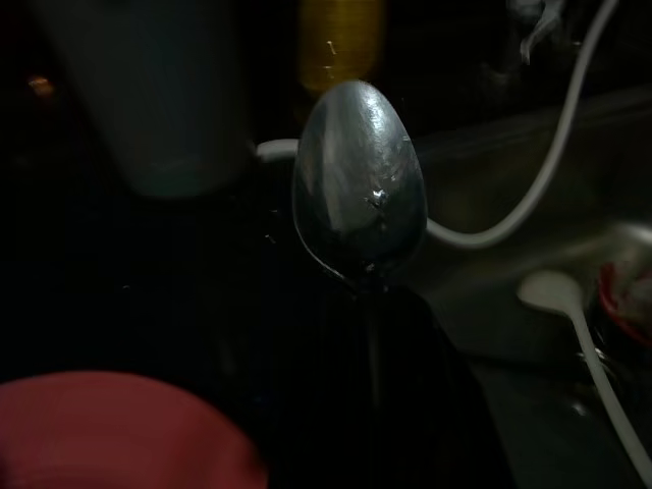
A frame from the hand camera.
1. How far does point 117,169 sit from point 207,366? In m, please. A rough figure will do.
It comes to 0.21 m.
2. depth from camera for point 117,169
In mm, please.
About 334 mm.
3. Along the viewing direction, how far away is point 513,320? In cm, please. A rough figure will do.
It's roughly 49 cm from the lens.
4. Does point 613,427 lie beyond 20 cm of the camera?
Yes.
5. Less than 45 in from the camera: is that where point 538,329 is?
Yes.
